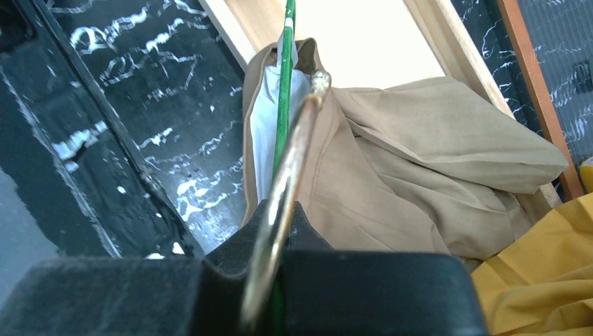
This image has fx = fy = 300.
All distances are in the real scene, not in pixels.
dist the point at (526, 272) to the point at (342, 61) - 34.4 cm
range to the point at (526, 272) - 36.9 cm
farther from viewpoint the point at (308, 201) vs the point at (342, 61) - The point at (342, 61)
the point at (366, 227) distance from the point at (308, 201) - 6.9 cm
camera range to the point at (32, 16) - 33.0 cm
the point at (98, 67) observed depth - 34.0 cm
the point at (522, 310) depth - 32.1 cm
